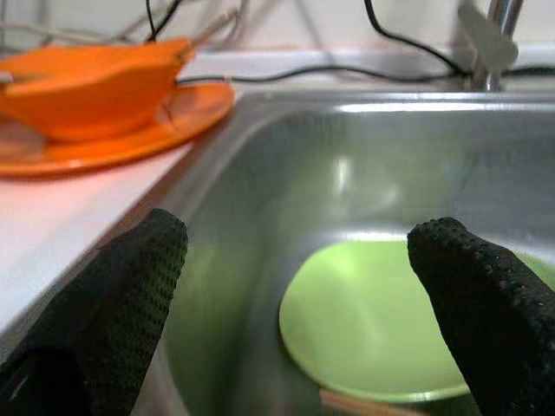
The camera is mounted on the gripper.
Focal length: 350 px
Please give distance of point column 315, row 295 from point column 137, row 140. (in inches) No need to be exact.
About 9 in apart.

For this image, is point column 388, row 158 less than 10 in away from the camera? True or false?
False.

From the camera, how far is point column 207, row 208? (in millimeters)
Approximately 212 mm.

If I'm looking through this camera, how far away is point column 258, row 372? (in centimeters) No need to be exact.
I'd say 27 cm.

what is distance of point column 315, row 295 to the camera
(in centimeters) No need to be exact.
Depth: 35 cm.

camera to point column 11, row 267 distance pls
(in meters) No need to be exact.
About 0.16 m from the camera.

